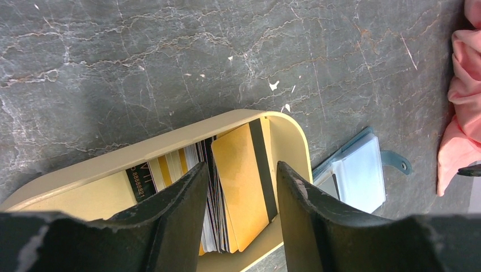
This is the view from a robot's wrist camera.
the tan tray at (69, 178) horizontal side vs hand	left
